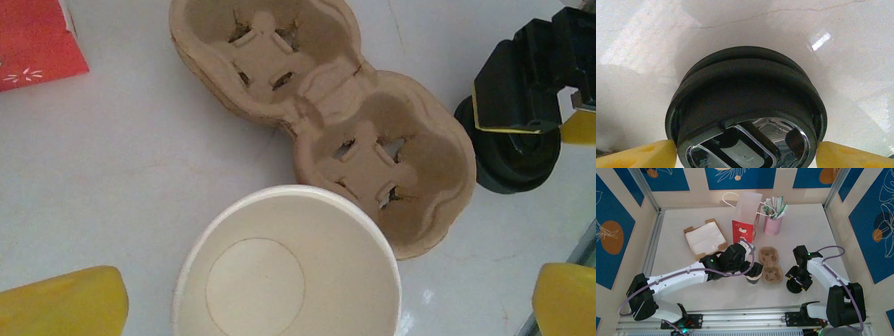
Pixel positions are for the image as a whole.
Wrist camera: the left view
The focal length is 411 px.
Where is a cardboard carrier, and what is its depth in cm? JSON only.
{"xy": [322, 118], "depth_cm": 24.3}
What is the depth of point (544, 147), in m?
0.305
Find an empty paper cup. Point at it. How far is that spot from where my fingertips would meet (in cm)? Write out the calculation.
Where the fingertips would meet: pixel (329, 285), depth ≈ 9.4 cm
Empty paper cup: pixel (287, 285), depth ≈ 25.9 cm
Forward = object depth − fingertip depth = 25.9 − 9.4 = 16.5 cm
Right of the fingertips ≈ -2.3 cm
Down from the fingertips ≈ 6.2 cm
Total distance = √(forward² + right² + down²) = √(16.5² + (-2.3)² + 6.2²) = 17.8 cm
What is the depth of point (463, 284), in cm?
29.4
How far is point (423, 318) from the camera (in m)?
0.278
